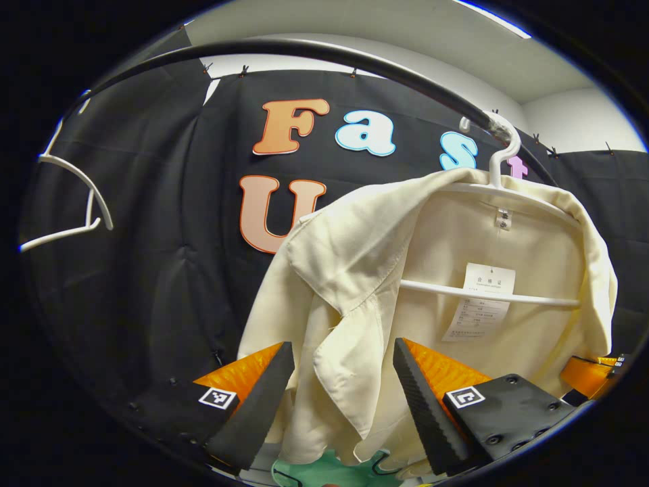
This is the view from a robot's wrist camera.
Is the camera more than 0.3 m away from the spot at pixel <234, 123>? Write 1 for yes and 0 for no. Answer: 1
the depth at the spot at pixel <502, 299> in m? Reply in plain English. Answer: Somewhere near 0.137 m.
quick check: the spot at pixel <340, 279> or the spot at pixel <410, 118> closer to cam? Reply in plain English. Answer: The spot at pixel <340, 279> is closer.
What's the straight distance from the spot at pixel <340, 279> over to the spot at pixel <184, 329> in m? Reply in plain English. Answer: It's about 0.934 m.
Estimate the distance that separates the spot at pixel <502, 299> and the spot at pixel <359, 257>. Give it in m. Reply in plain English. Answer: Around 0.139 m, point to point.
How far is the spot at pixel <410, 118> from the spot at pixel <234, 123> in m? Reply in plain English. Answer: ~0.785 m
